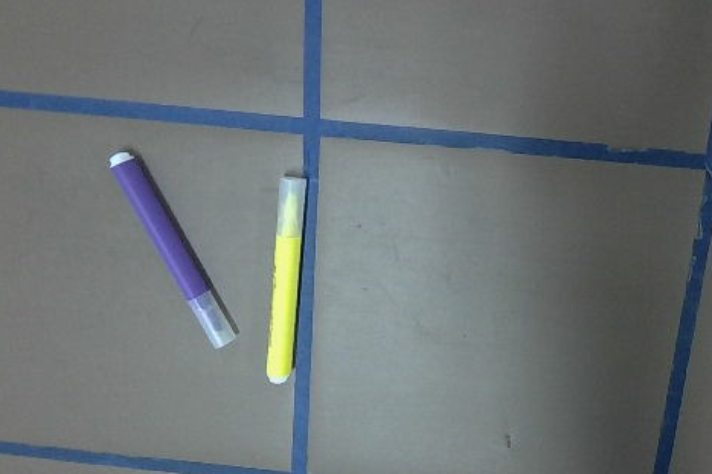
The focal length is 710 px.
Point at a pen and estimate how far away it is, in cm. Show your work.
Location: (127, 166)
Endpoints: (118, 153), (227, 343)
Size in the image = √((227 - 118)² + (343 - 153)²) = 219 px
True size ≈ 13.4 cm
Depth = focal length · true size / size in the image = 710 · 13.4 / 219 = 43.4 cm
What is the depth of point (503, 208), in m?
0.431
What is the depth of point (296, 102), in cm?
42.1
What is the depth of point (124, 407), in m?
0.477
